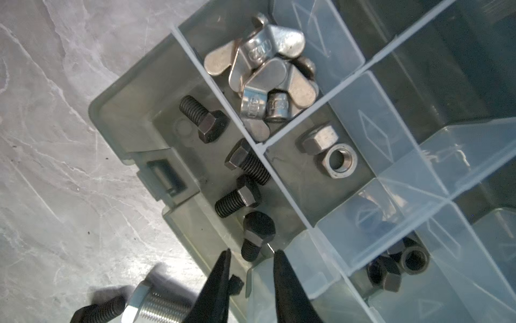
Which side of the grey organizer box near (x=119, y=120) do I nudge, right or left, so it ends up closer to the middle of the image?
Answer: left
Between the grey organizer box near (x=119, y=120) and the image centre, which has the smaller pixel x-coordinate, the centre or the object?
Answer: the object
